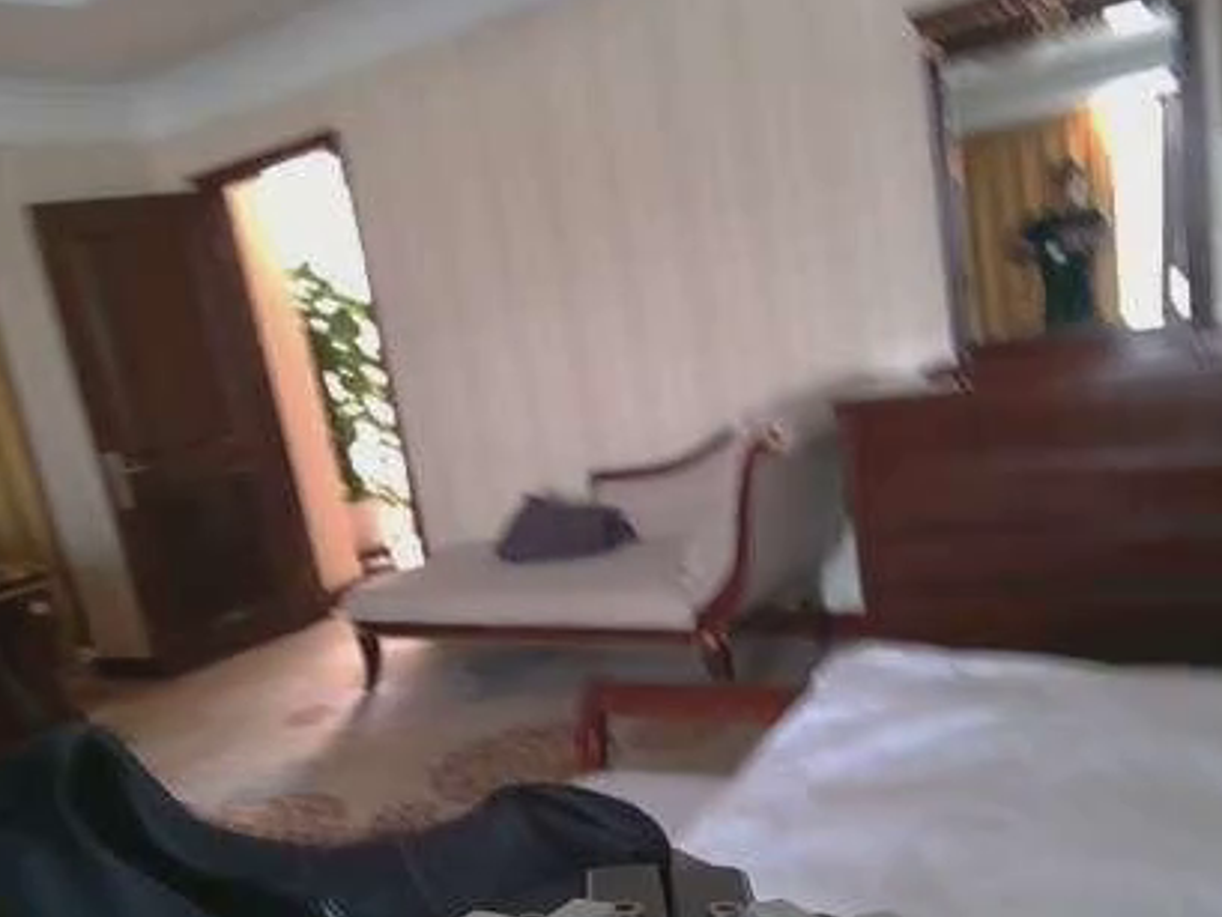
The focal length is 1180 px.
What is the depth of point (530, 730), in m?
3.61
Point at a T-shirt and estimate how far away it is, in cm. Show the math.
Pixel: (1065, 237)
Edge pixels: (1063, 214), (1076, 324)
Apparent span = √((1076 − 1063)² + (324 − 214)²) = 111 px
Real span ≈ 30.0 cm
Depth = focal length × real span / apparent span = 1180 × 30.0 / 111 = 318.9 cm
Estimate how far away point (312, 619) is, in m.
5.45
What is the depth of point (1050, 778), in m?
1.39
